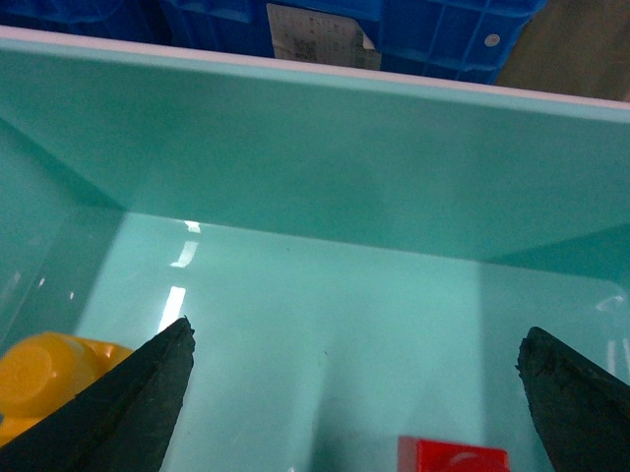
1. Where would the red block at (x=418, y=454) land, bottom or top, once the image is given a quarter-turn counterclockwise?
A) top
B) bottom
A)
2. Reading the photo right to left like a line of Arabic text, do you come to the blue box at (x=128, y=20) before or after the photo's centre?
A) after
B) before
A)
